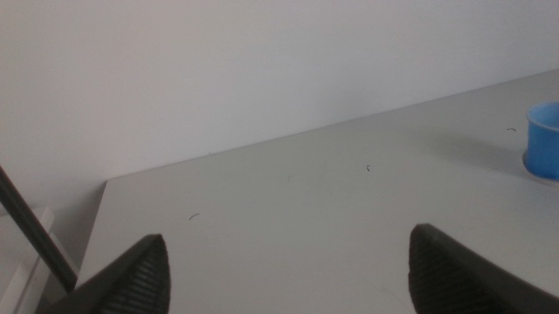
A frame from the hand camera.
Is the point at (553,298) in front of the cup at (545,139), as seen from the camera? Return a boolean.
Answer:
true
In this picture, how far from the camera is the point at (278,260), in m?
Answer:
0.463 m
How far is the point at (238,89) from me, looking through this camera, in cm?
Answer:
63.3 cm
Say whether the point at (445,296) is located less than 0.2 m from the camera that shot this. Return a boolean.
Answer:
true
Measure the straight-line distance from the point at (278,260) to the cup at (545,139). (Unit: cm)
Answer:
34.2 cm
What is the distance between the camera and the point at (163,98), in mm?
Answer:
621 mm
